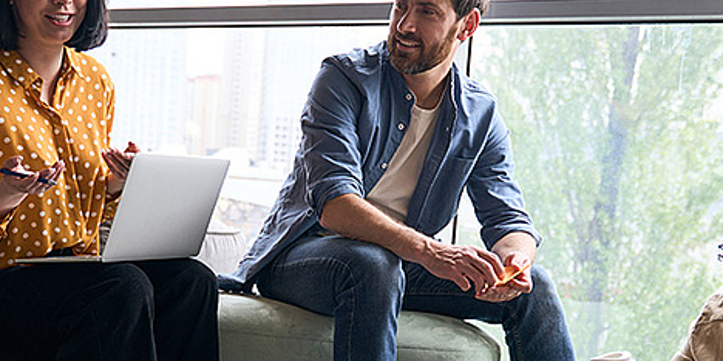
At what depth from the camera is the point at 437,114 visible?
2456 millimetres

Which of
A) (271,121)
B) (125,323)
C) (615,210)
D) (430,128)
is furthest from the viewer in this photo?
(271,121)

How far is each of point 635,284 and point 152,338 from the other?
142 cm

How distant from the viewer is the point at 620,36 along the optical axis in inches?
112

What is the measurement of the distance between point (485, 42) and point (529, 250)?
0.87 m

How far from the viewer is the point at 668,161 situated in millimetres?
2819

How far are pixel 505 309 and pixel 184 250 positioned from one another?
697 millimetres

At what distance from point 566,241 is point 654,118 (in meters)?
0.41

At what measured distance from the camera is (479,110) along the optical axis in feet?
8.16

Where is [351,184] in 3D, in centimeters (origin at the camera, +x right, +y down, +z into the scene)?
(-2, 1, 228)

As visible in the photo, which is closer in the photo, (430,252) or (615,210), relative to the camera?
(430,252)

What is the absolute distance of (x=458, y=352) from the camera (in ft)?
7.36

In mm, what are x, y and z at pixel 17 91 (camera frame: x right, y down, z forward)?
(-699, -180, 2173)

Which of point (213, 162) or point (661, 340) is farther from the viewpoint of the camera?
point (661, 340)

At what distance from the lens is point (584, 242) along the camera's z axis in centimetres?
295

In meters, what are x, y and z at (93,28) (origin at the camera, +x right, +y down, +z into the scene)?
(-0.59, -0.34, 2.38)

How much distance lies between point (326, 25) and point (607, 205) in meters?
1.00

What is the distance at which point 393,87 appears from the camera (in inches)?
96.5

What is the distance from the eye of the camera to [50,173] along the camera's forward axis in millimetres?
1997

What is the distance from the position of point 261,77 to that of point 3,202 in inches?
61.3

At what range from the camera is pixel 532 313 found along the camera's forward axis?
7.45 ft

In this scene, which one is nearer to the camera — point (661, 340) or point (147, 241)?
point (147, 241)

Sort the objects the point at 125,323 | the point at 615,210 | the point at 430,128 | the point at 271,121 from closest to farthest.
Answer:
the point at 125,323
the point at 430,128
the point at 615,210
the point at 271,121
